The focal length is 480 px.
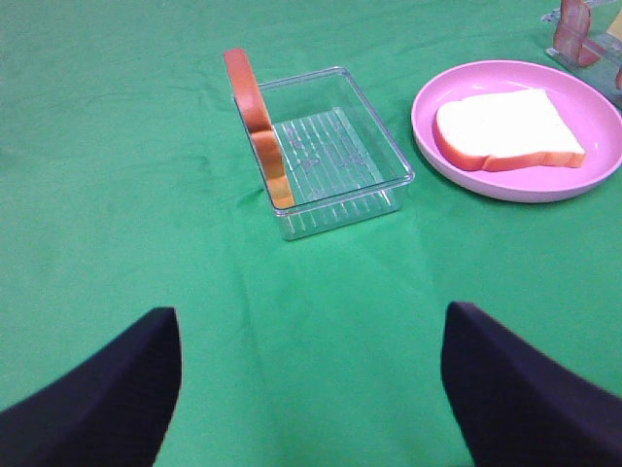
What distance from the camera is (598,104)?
513 mm

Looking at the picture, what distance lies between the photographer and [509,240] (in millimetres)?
436

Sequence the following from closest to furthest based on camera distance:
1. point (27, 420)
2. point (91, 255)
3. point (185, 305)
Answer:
point (27, 420), point (185, 305), point (91, 255)

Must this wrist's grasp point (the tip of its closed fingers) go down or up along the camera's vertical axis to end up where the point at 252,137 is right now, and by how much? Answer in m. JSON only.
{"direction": "up", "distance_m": 0.094}

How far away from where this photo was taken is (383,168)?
1.606 feet

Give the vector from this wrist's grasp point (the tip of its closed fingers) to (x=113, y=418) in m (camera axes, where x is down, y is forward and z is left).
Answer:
(0.004, -0.038, 0.033)

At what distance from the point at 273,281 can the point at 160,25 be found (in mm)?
494

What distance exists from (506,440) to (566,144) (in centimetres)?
46.1

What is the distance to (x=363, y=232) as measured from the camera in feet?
1.47

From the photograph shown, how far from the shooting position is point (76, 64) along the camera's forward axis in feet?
2.17

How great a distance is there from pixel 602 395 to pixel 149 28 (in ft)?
2.50

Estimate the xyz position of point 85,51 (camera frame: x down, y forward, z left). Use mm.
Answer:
(-228, 685, 317)

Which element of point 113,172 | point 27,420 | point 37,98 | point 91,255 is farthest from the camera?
point 37,98

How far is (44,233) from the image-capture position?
1.532 feet

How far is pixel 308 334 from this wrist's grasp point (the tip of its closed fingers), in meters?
0.27

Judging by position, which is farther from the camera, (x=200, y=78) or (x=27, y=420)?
(x=200, y=78)

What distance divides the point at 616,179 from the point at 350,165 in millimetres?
262

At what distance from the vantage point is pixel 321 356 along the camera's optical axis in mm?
373

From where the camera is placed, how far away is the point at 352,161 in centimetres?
51.2

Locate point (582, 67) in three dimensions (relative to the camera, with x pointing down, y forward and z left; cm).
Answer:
(-17.8, 59.7, -33.7)

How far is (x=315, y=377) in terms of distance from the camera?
1.189 feet

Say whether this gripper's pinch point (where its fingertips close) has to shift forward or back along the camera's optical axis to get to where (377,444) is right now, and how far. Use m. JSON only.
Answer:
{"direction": "forward", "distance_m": 0.209}

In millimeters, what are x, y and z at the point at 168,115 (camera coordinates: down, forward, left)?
(-117, 580, 169)

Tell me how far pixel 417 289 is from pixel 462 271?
1.73 inches

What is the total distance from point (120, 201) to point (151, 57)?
268 mm

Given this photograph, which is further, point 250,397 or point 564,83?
point 564,83

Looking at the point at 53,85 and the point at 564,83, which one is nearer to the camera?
the point at 564,83
